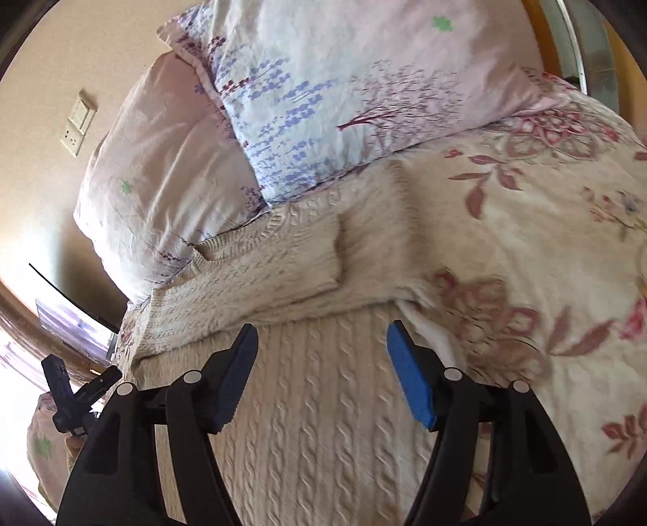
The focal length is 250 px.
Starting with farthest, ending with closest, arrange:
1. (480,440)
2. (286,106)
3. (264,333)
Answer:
(286,106), (264,333), (480,440)

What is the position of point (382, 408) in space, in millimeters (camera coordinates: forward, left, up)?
(128, -35, -87)

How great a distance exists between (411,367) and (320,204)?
0.753 ft

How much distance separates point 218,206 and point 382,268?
284 mm

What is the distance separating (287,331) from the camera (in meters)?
0.204

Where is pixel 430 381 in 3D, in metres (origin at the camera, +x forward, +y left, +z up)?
(0.071, -0.036, -0.039)

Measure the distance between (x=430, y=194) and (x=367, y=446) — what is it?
8.13 inches

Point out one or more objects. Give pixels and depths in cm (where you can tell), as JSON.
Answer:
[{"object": "ribbed neckline", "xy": [227, 246], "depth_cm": 36.1}, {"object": "wall switch plate", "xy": [79, 123]}]

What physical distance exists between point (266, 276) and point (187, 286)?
185 mm

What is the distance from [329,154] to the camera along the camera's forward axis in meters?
0.267

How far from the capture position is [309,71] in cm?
21.5

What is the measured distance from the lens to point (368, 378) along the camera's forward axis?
14.5cm

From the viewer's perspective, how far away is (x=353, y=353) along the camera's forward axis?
160 mm

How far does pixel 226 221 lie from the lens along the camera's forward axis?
37.1cm

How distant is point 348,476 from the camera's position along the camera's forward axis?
108mm

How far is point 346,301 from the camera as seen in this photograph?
0.583ft

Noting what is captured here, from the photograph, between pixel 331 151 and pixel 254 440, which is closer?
pixel 254 440

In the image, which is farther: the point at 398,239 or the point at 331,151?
the point at 331,151
